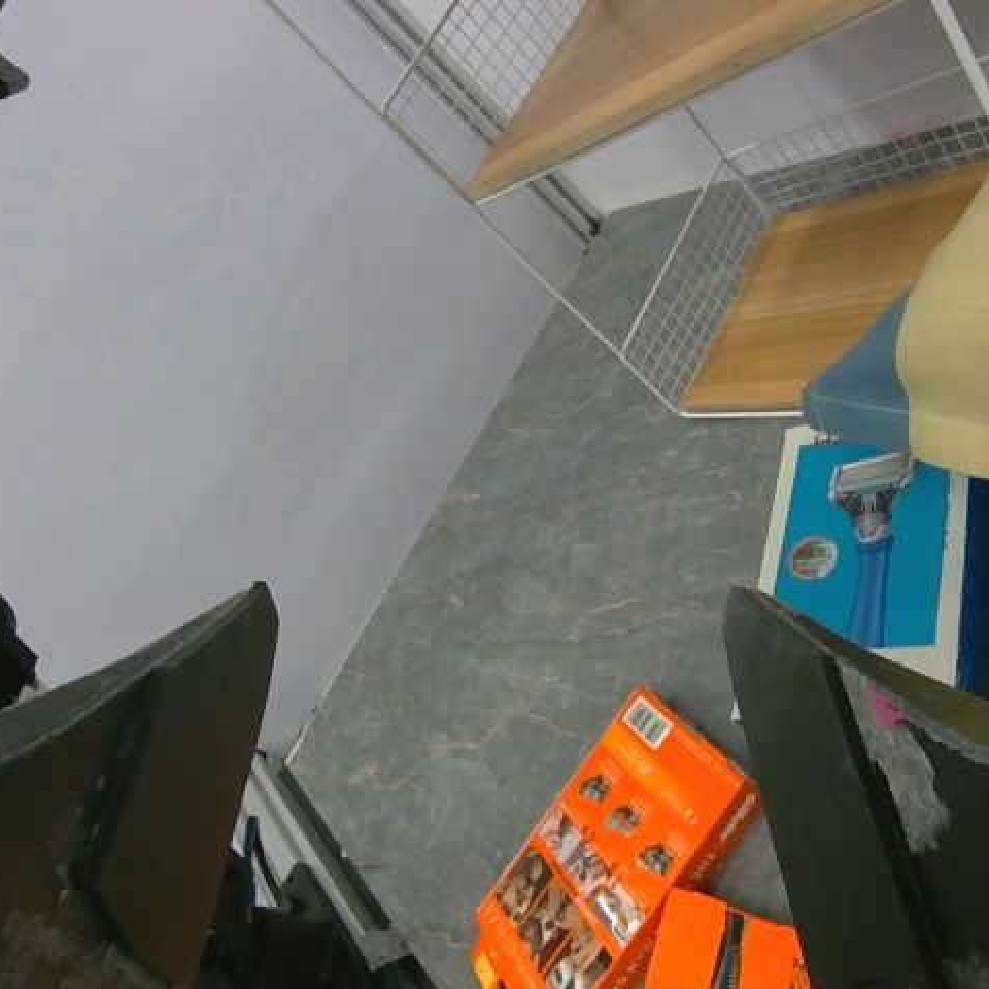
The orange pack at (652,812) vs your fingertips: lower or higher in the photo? The orange pack at (652,812) is lower in the photo.
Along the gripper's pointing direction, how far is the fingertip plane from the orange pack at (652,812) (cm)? Something like 7cm.
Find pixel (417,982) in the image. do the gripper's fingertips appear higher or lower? In the image, the gripper's fingertips appear higher than pixel (417,982).
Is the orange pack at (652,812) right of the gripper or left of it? From what I can see, right.
